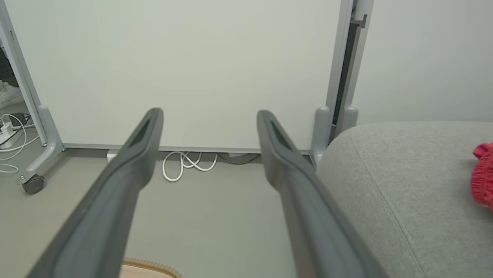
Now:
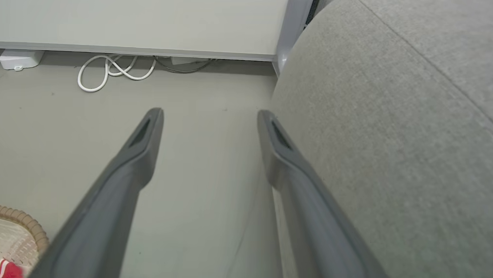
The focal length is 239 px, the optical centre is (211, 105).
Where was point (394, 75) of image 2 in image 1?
[363, 192]
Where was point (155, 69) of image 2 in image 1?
[217, 161]
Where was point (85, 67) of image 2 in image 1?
[166, 160]
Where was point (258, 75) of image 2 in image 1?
hidden
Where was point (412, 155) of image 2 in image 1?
[369, 231]
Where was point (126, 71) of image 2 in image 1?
[196, 163]
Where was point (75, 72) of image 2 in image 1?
[159, 165]
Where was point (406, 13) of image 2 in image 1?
[372, 156]
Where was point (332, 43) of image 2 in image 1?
[339, 167]
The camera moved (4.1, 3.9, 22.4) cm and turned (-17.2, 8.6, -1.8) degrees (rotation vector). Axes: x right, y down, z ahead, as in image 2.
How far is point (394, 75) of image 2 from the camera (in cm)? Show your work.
Same point in image 1: (363, 192)
Lens distortion: small
With the camera's turn undone = (363, 192) rotated by (17.2, -8.6, 1.8) degrees = (308, 117)
Disparity in x = 308 - 394 = -86 px
Pixels from centre = 308 - 211 = 97 px
Depth = (focal length * move right - pixels from centre * move ahead) / disparity = (239 * 4.1 - 97 * 22.4) / (-86) = (979.9 - 2172.8) / (-86) = -1192.9 / (-86) = 13.9 cm
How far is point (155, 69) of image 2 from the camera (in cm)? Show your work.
Same point in image 1: (217, 161)
Lens distortion: small
With the camera's turn undone = (217, 161) rotated by (17.2, -8.6, 1.8) degrees = (180, 88)
Disparity in x = 180 - 155 = 25 px
Pixels from centre = 180 - 211 = -31 px
Depth = (focal length * move right - pixels from centre * move ahead) / disparity = (239 * 4.1 - (-31) * 22.4) / 25 = (979.9 - (-694.4)) / 25 = 1674.3 / 25 = 67.0 cm
